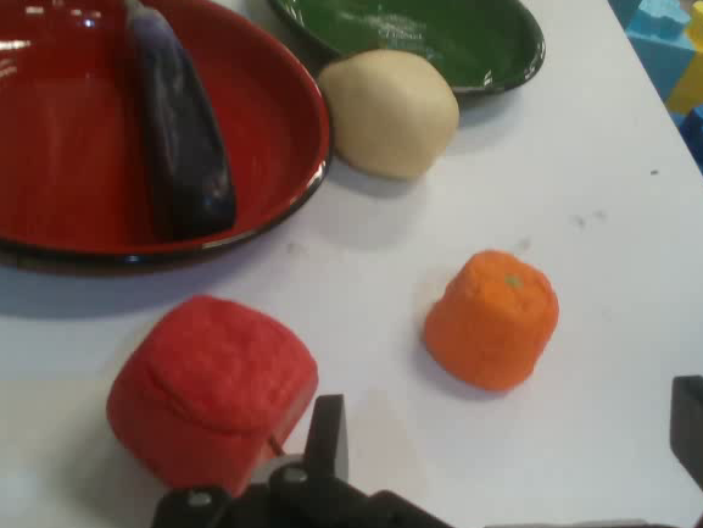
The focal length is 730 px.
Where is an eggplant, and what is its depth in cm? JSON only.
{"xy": [193, 192], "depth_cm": 35.5}
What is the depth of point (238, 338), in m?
0.279
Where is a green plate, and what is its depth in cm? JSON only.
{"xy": [483, 39], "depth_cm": 60.7}
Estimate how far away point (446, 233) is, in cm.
44.7
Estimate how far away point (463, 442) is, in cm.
35.1
